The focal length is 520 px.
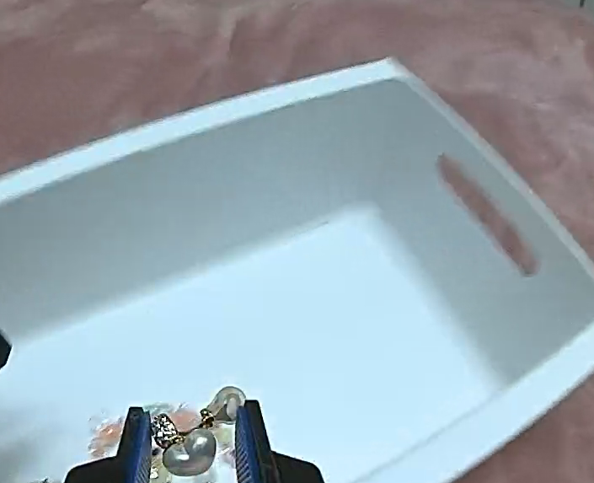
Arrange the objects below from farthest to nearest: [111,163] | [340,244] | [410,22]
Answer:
[410,22] → [340,244] → [111,163]

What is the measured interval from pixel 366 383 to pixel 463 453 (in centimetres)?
11.5

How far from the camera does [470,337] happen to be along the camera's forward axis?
0.275m

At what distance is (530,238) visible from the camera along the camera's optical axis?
22.4 centimetres

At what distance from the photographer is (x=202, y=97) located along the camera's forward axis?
1.243 ft

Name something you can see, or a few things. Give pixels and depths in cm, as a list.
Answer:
- heart-shaped pearl earring [189,454]: 11.0 cm

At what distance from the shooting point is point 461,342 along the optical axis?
27.7cm

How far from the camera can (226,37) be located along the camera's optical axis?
0.425m

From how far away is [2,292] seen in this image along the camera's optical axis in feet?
0.716

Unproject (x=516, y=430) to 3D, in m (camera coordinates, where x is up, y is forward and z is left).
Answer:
(-0.058, 0.150, -0.074)

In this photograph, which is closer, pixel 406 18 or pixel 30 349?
pixel 30 349

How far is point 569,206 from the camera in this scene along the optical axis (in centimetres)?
36.6

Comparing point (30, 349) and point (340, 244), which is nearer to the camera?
point (30, 349)

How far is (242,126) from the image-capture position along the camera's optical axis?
0.229m

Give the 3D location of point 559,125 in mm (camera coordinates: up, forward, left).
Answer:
(112, 438, -253)

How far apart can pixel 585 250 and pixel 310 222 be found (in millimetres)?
209

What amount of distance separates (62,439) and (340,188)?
0.208 m

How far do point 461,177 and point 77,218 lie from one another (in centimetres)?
18.7
